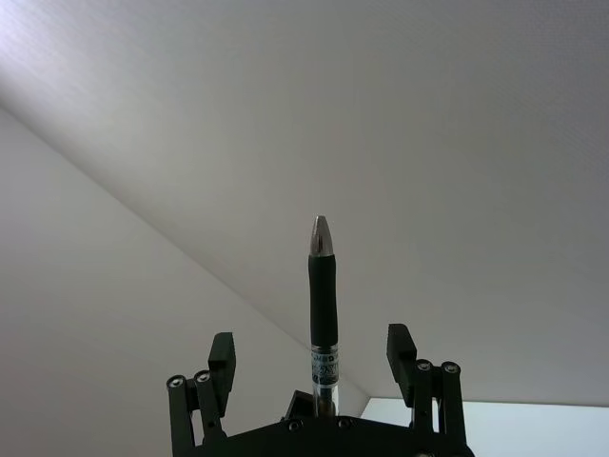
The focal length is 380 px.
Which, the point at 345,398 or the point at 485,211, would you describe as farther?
the point at 345,398

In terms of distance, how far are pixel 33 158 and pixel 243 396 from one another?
69.5 centimetres

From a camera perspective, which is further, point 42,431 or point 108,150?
point 42,431

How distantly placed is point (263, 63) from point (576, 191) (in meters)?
0.216

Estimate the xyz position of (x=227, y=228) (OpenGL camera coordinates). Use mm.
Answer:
(-112, 0, -572)

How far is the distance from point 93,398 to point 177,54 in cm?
69.1

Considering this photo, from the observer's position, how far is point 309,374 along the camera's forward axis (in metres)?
0.825

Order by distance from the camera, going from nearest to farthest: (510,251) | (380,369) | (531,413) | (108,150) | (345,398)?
(510,251) → (531,413) → (108,150) → (380,369) → (345,398)

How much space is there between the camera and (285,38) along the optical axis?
238 millimetres

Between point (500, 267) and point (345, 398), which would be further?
point (345, 398)

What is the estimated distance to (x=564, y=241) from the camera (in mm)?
244

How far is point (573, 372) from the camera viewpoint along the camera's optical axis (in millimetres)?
351

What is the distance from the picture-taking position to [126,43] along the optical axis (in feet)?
1.150

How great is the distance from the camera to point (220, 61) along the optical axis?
0.291 m

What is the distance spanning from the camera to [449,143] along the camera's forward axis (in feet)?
0.768

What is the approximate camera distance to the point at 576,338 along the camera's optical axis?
31.3cm

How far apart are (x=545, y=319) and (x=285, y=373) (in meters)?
0.603

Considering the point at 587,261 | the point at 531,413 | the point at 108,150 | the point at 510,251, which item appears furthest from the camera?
the point at 108,150

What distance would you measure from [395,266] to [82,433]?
691 mm

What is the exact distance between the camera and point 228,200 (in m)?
0.489

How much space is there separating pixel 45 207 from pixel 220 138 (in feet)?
2.068

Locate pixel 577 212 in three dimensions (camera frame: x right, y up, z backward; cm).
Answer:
(16.5, 1.0, -22.3)

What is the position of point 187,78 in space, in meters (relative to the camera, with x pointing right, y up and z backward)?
(-0.102, 0.135, -0.334)
